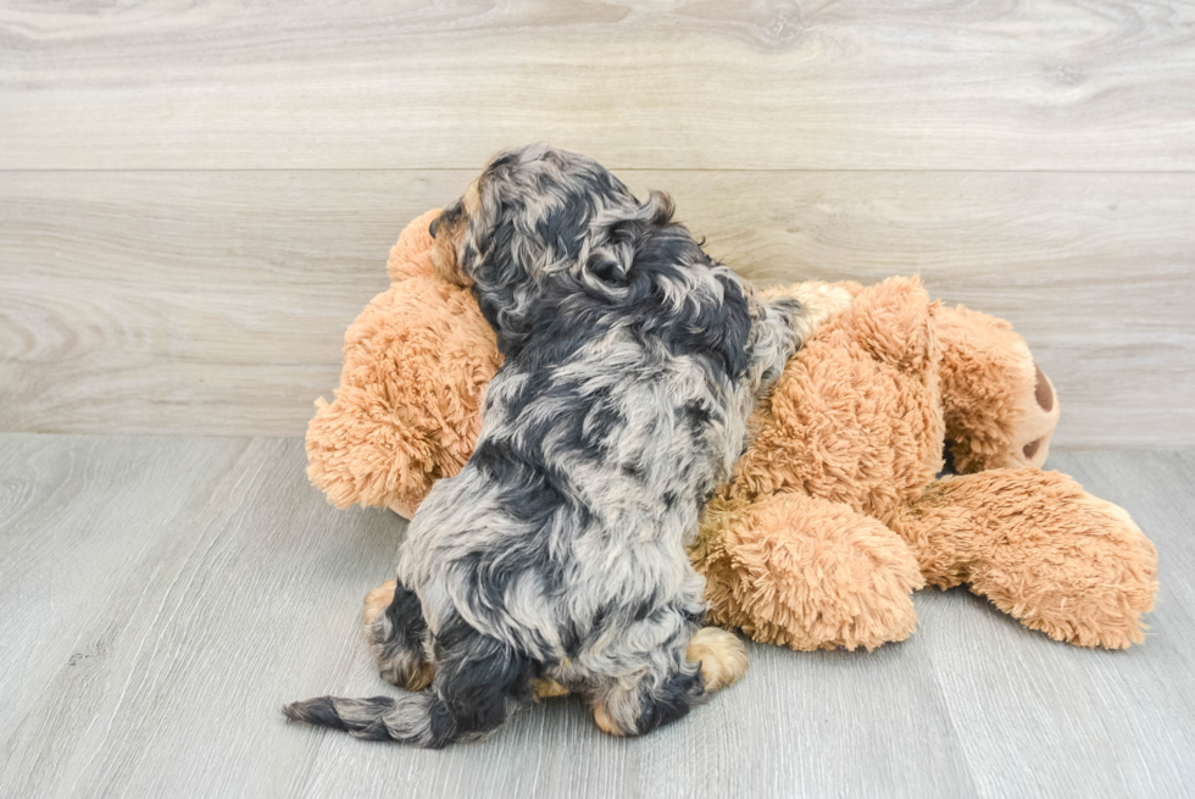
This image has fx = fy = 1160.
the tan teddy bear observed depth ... 61 cm
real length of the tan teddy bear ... 43 cm
